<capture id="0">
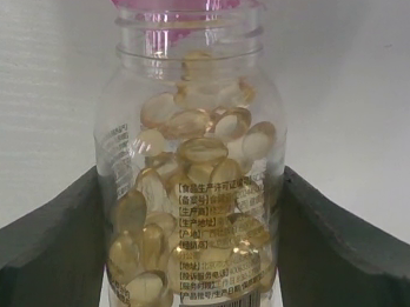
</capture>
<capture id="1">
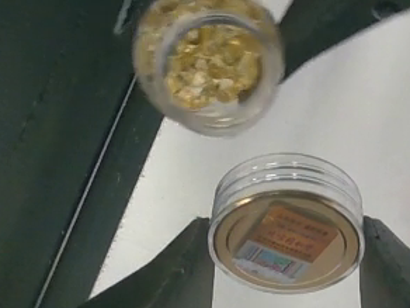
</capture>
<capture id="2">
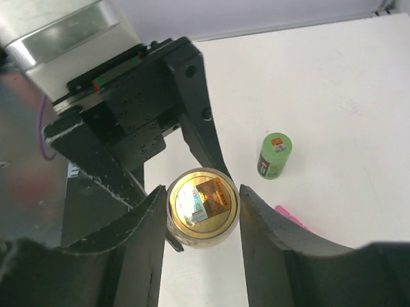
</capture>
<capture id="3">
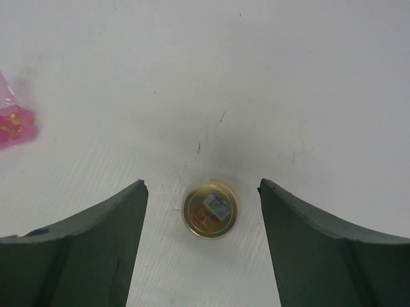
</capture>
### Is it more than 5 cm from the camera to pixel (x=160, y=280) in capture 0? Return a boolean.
True

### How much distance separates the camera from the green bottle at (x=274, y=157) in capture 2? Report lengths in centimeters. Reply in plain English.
The camera is 44.3 cm from the green bottle at (x=274, y=157) in capture 2.

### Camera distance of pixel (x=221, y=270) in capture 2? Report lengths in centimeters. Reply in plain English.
Roughly 47.0 cm.

